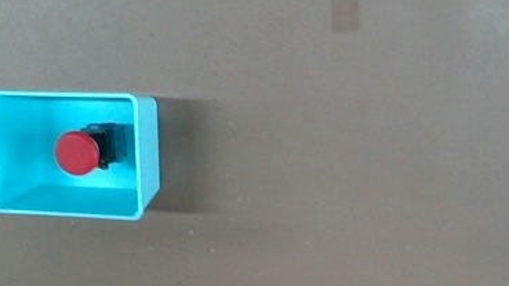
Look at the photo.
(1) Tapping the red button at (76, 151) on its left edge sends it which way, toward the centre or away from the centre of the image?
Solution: Toward the centre.
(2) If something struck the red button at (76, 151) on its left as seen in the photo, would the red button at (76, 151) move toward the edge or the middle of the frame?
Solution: The middle.
